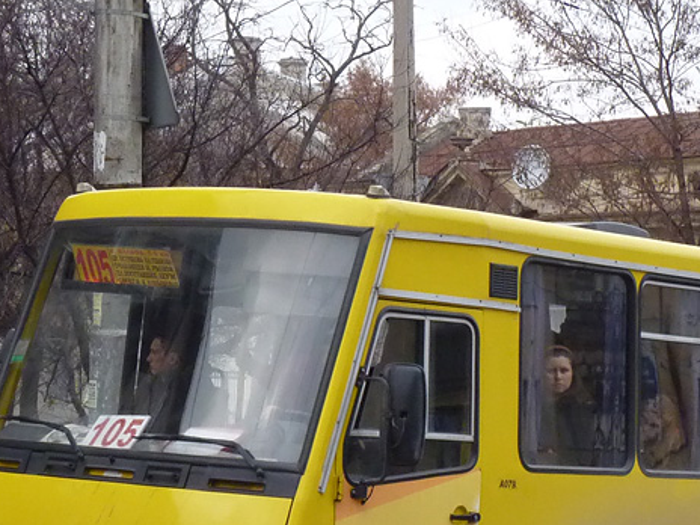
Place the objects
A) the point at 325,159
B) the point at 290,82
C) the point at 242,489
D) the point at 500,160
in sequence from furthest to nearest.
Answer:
the point at 500,160 > the point at 290,82 > the point at 325,159 > the point at 242,489

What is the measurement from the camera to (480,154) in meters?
32.5

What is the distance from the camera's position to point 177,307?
8.48m

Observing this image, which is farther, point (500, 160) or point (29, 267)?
point (500, 160)

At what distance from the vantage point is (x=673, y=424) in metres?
9.79

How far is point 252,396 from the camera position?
8.15 metres

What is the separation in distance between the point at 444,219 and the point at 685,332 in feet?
6.25

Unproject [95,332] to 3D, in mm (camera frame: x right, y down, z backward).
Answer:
(-1092, 304, -8722)

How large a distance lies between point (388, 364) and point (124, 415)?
1119 millimetres

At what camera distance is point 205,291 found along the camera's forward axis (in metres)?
8.45

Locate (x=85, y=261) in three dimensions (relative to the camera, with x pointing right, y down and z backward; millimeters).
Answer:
(-1165, -1, -8961)

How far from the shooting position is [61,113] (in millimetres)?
17604

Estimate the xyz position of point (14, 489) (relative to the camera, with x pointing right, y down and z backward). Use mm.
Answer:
(-1415, 960, -8547)

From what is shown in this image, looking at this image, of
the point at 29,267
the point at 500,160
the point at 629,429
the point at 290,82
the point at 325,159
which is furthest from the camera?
the point at 500,160

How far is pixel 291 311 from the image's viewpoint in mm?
8230

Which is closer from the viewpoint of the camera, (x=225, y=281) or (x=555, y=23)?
(x=225, y=281)

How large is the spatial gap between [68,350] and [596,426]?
2444 mm

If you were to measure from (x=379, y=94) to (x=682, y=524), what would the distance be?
12944 millimetres

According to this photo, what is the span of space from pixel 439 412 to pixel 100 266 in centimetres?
165

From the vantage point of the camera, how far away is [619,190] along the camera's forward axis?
31.3 m

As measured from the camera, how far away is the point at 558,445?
9.05m

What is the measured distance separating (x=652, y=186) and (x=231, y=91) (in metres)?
11.8

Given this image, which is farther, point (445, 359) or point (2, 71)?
point (2, 71)
